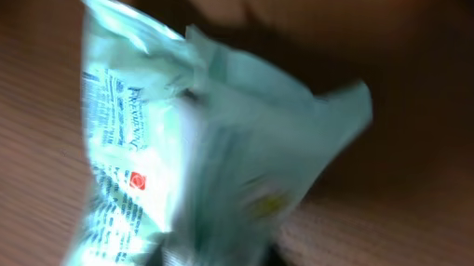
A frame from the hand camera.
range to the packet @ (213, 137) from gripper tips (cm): 4
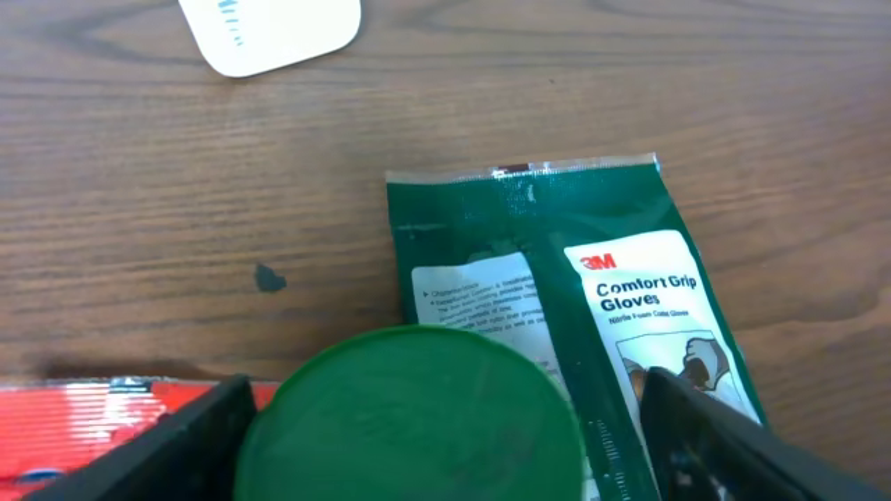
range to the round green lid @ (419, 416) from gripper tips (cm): 2
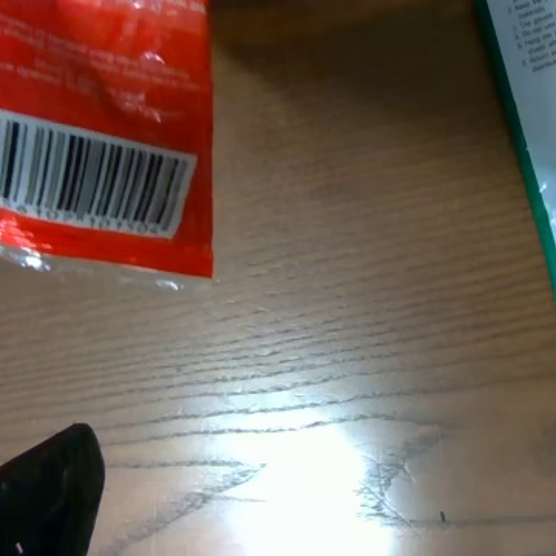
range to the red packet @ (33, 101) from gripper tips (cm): 9
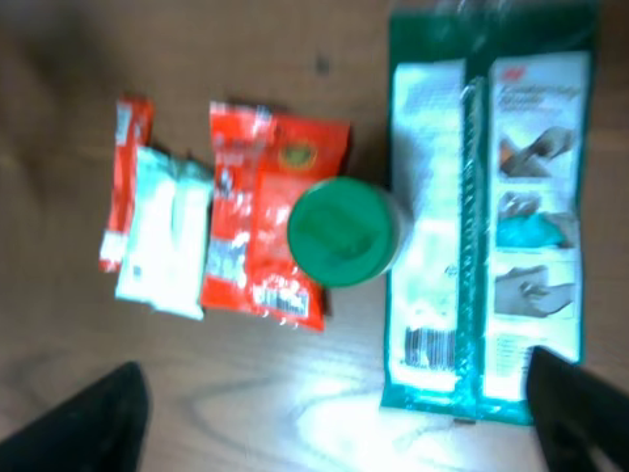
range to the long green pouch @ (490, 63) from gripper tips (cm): 28
